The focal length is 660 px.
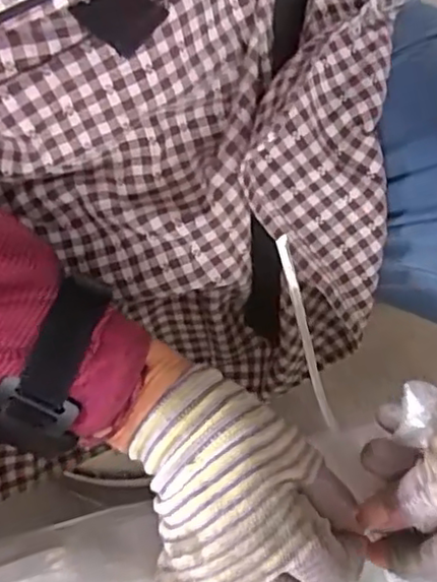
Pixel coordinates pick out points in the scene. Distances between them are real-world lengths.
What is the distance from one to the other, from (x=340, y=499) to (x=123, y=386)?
115 mm

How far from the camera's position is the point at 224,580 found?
278 millimetres

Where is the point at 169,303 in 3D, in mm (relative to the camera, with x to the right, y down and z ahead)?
(-29, 8, 413)

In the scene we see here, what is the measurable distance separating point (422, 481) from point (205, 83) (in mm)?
221

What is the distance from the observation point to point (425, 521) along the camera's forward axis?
0.942 feet

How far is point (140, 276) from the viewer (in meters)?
0.359

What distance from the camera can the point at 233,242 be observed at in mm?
351

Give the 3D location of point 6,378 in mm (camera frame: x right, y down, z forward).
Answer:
(-91, 39, 299)

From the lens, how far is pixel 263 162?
34.8 centimetres

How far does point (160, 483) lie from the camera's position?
31.9 cm

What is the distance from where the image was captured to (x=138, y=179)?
1.186 ft

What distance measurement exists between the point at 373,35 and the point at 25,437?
28.3 cm

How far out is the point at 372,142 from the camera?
0.344 metres

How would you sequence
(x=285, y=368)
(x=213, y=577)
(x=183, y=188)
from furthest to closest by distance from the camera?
1. (x=285, y=368)
2. (x=183, y=188)
3. (x=213, y=577)

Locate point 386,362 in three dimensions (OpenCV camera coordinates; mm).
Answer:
(198, 84, 749)

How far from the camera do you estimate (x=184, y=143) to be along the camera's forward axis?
1.209 ft

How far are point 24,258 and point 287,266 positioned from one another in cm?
13.5

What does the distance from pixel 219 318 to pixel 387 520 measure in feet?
0.537

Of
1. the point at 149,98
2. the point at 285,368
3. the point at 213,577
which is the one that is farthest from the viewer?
the point at 285,368

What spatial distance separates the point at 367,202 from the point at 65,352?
17.0cm

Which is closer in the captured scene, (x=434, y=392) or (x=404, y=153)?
(x=434, y=392)

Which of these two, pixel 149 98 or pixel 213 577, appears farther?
pixel 149 98

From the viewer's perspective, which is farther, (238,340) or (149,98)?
(238,340)
